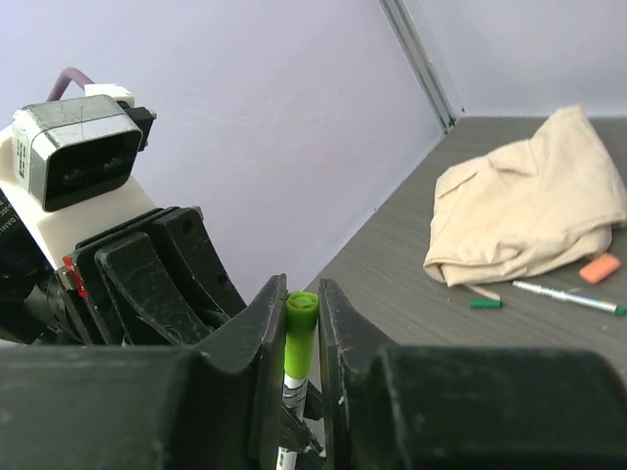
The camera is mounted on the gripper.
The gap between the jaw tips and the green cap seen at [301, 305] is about 1.6 centimetres.
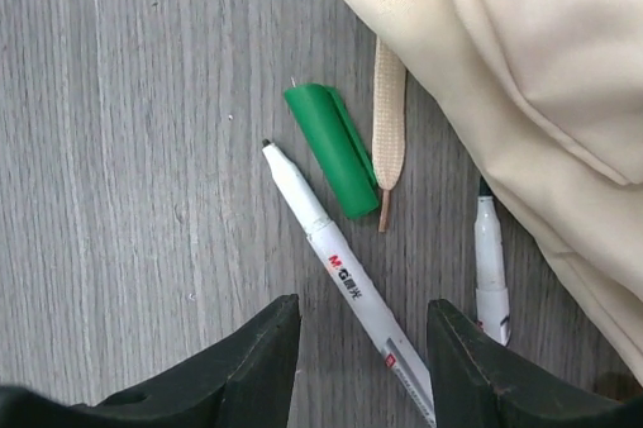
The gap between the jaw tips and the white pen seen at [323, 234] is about 2.5 centimetres.
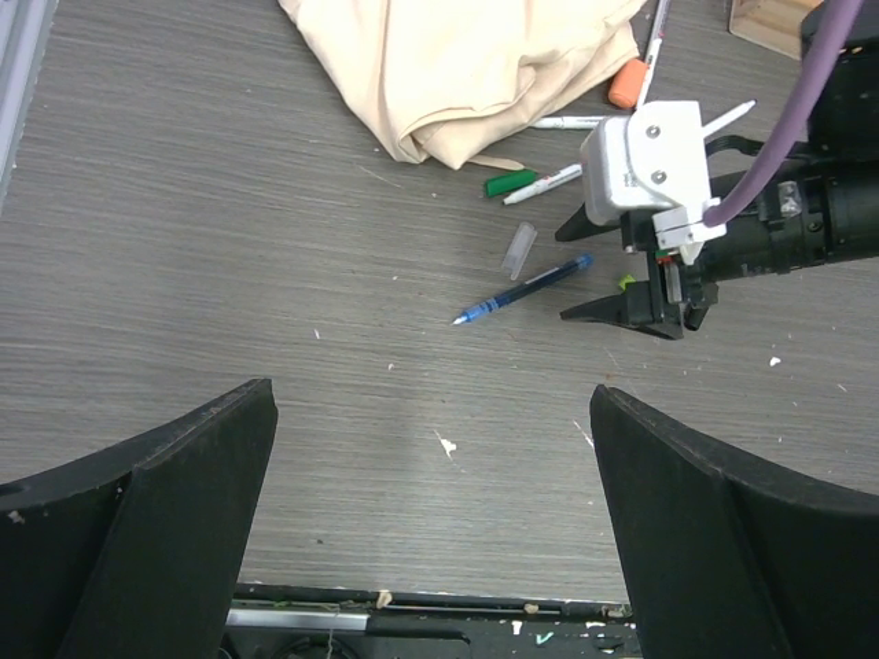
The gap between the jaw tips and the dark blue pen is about 28.1 centimetres.
